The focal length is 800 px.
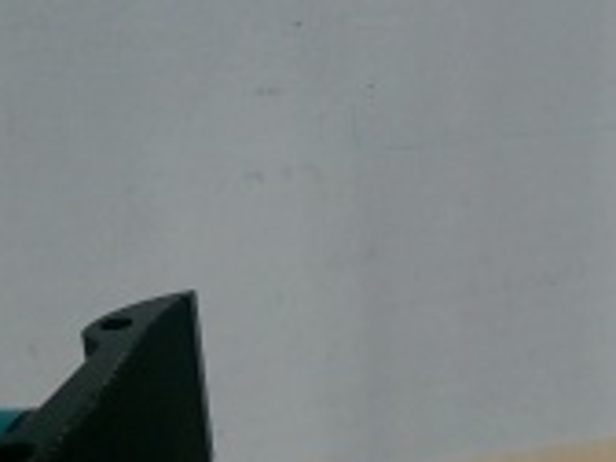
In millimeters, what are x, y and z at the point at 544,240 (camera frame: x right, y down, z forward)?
(87, 3, 284)

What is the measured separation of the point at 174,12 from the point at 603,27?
0.143 meters

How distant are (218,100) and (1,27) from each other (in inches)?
2.54

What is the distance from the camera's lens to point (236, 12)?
260mm

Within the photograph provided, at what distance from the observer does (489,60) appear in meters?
0.269

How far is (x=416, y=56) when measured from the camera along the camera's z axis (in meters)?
0.267

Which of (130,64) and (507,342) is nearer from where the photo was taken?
(130,64)

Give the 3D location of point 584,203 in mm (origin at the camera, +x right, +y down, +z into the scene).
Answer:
(102, -10, 283)

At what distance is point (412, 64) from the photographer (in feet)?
0.877

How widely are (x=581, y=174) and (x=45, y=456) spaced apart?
0.814 feet

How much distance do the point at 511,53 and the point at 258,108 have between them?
0.087 m

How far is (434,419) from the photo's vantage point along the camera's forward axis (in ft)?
0.962

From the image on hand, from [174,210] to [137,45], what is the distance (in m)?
0.052

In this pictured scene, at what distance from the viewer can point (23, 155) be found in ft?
0.860

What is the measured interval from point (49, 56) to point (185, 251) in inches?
2.79

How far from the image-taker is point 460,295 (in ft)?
0.934

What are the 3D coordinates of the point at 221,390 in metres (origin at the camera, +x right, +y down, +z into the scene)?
(-0.029, 0.056, 0.283)

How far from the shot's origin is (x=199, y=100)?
264 millimetres

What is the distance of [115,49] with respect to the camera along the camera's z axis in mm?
259
